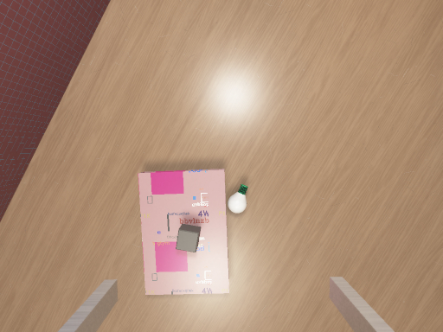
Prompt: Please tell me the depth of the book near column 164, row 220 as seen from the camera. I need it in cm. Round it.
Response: The depth is 39 cm.

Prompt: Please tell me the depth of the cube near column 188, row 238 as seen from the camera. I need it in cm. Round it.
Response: The depth is 36 cm.

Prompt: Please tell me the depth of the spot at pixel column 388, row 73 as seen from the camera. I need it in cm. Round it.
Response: The depth is 39 cm.

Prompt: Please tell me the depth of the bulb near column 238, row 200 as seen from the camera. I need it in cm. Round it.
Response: The depth is 39 cm.

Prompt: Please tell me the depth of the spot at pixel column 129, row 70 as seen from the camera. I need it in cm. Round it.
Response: The depth is 41 cm.

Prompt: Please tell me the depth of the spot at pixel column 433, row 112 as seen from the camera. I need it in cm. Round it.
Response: The depth is 40 cm.

